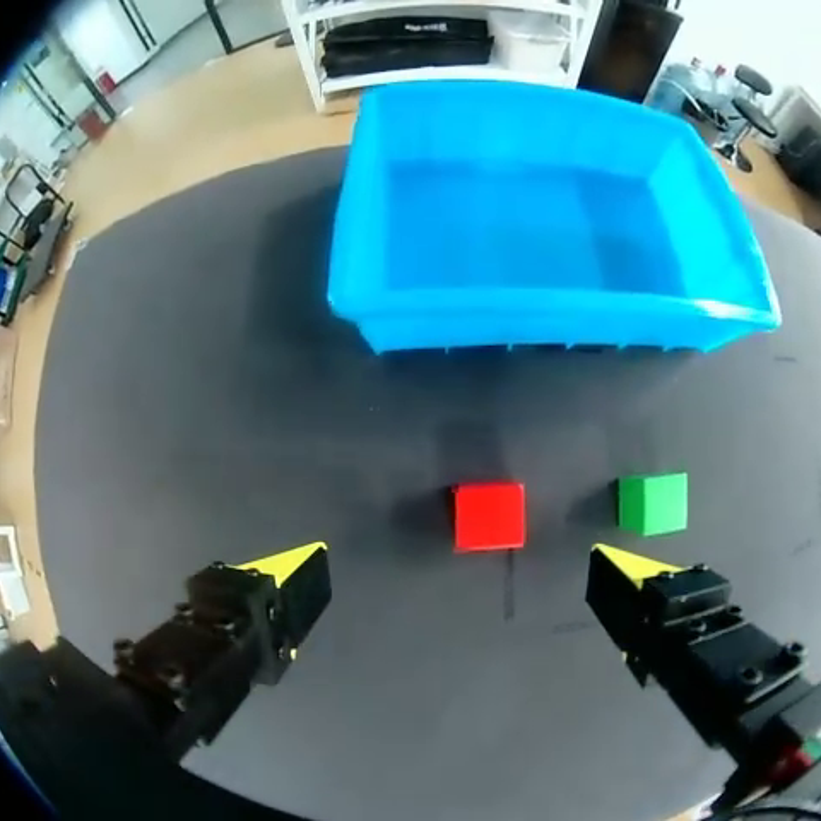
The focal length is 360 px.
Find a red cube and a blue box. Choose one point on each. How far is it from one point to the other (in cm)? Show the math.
Red cube: pixel (488, 515), depth ≈ 15.7 cm
Blue box: pixel (459, 315), depth ≈ 13.5 cm
Offset across the image ≈ 8.4 cm
Depth offset = 15.7 - 13.5 = 2.2 cm
Distance = √(offset across the image² + depth offset²) = √(8.4² + 2.2²) = 8.7 cm
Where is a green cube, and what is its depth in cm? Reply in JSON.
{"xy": [650, 500], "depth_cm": 15.7}
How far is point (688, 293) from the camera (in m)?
0.20
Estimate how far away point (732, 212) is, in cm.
14.3
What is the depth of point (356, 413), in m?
0.19
